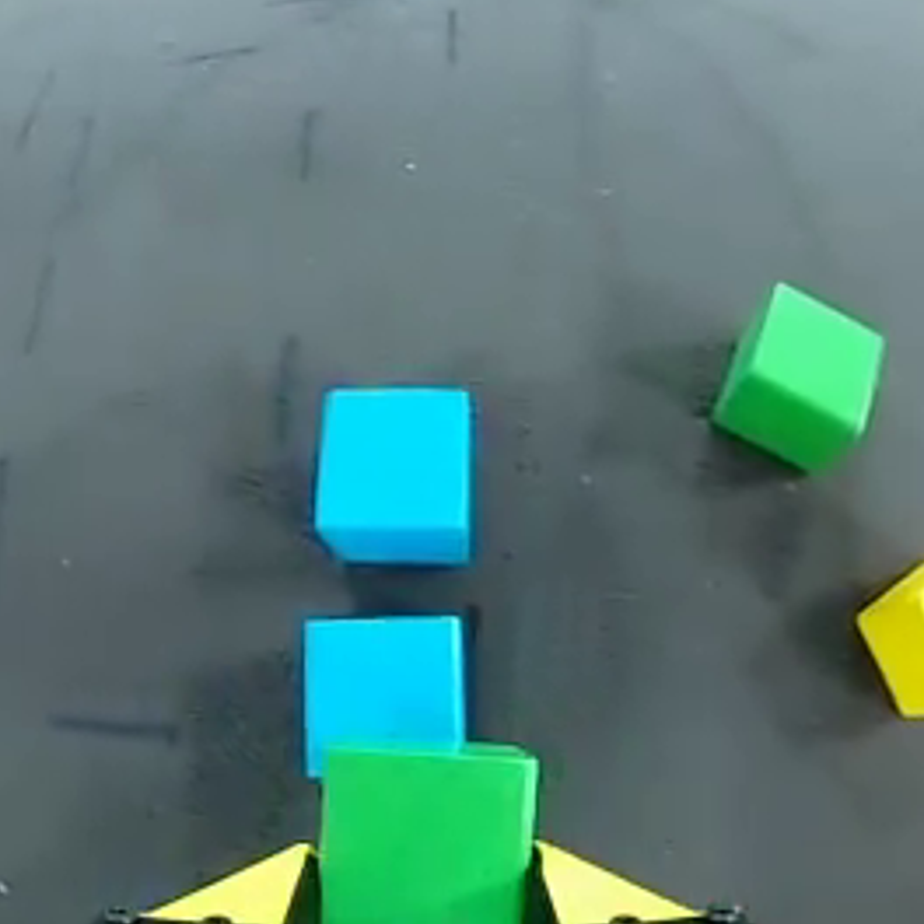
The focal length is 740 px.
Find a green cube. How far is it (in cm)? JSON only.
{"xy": [428, 831], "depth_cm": 10.2}
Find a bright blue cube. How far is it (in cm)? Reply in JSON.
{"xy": [397, 446], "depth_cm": 14.6}
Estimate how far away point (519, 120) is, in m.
0.199
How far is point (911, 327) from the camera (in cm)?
17.7
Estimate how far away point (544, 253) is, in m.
0.188
